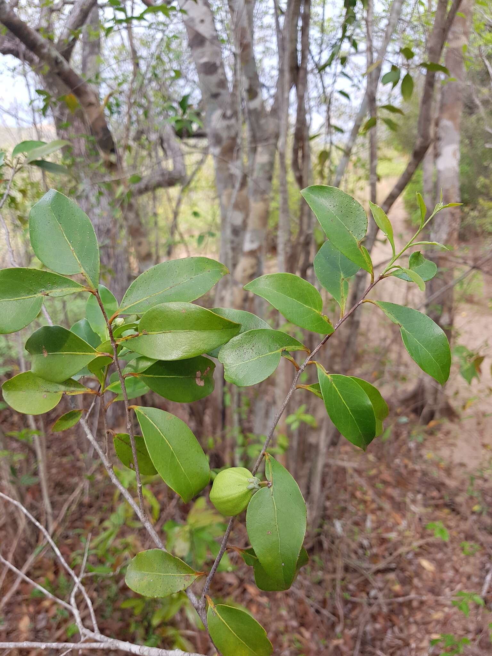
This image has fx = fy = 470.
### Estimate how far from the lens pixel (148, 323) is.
roughly 23 centimetres

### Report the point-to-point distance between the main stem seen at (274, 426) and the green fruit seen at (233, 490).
roughly 4 centimetres

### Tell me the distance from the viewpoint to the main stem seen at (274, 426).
roughly 23 centimetres

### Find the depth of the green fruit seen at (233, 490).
roughly 24 centimetres

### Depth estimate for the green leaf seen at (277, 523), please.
roughly 23 centimetres

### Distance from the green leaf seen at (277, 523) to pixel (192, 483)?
roughly 5 centimetres

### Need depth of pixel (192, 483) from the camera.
roughly 25 centimetres

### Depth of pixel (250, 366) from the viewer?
roughly 24 centimetres

